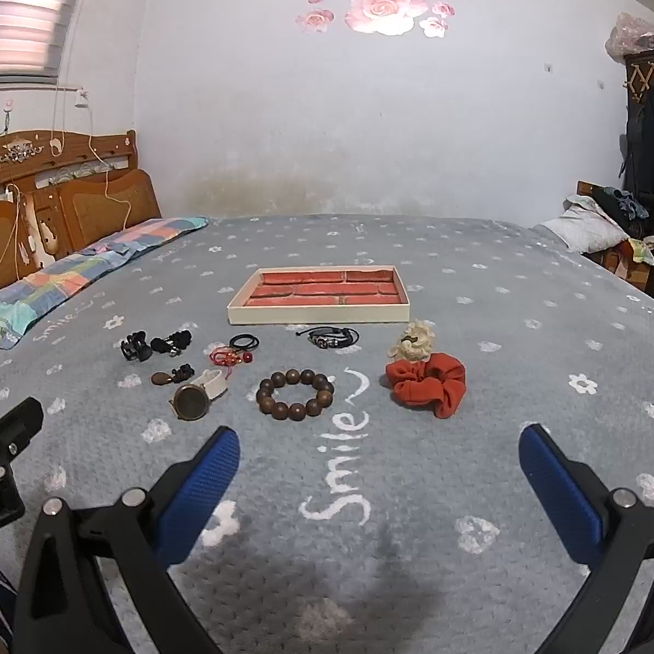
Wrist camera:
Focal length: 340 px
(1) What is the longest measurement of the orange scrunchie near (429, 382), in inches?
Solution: 3.9 in
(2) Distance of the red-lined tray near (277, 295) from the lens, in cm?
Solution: 70.9 cm
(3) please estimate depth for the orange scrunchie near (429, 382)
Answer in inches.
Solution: 14.6 in
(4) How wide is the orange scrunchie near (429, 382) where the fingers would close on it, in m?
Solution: 0.069 m
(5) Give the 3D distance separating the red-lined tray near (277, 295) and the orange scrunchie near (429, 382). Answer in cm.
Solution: 45.4 cm
